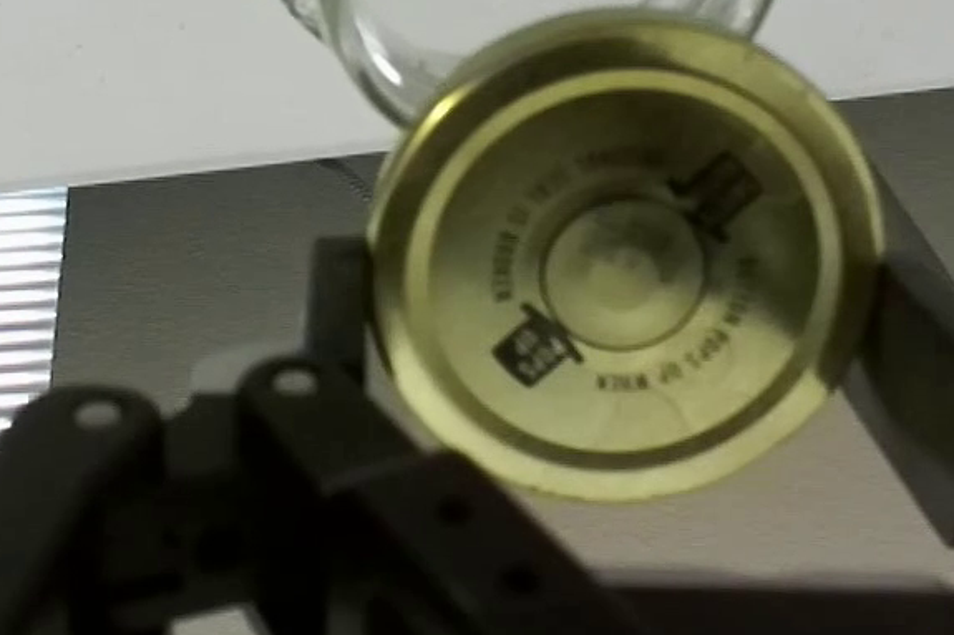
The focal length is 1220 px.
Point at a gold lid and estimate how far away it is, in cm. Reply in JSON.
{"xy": [624, 206], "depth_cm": 15.5}
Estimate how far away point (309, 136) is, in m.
0.394
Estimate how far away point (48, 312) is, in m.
0.913
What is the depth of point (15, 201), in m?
1.001
